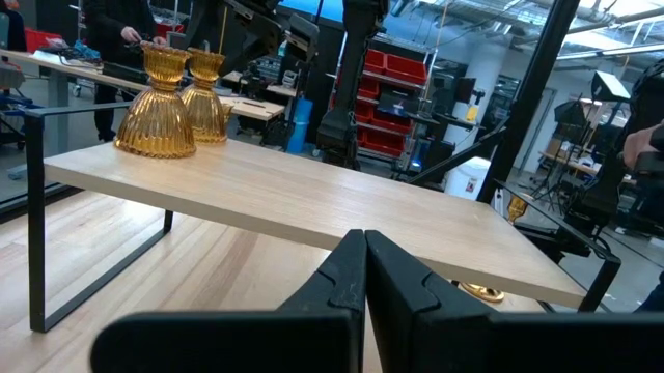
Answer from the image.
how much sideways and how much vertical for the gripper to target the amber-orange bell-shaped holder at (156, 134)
16.4 centimeters to the left / 0.2 centimeters up.
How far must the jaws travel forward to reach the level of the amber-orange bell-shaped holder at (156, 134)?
18.8 centimeters.
